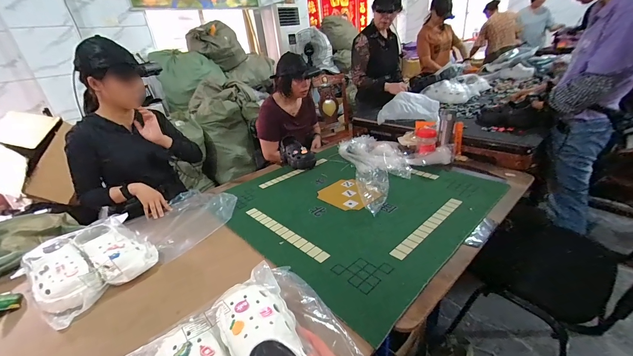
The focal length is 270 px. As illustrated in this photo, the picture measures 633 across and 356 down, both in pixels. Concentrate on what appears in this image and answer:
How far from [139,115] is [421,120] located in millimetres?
1461

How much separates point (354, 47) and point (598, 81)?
53.92 inches

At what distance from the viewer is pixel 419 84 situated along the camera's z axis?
2.436 m

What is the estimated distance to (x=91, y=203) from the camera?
1159 millimetres

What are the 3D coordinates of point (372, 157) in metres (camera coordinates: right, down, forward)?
(0.295, -0.109, 1.405)

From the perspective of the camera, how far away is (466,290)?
143.4cm

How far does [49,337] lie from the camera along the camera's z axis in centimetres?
61.5

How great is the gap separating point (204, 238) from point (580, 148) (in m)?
1.819

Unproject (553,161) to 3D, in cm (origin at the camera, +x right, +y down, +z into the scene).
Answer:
(124.3, -8.9, 141.0)

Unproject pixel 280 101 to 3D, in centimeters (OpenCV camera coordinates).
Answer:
(-23.0, -48.8, 170.1)

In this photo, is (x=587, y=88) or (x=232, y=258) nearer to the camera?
(x=232, y=258)

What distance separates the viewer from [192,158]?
1.326 meters

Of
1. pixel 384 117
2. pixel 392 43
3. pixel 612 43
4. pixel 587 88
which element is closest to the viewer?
pixel 612 43

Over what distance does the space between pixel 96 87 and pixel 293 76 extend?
975mm

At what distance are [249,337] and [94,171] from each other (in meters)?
1.120

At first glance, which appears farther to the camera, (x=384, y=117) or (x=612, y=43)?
(x=384, y=117)

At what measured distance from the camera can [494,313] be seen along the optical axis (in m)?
1.344

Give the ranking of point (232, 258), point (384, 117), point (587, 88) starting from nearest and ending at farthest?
point (232, 258) < point (587, 88) < point (384, 117)

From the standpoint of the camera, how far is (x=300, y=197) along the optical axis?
1.117 metres

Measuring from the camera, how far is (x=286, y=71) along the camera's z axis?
162.6cm

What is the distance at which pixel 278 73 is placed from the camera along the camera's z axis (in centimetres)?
163.3

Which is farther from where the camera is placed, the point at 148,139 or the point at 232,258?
the point at 148,139

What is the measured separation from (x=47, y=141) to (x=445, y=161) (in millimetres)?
2772
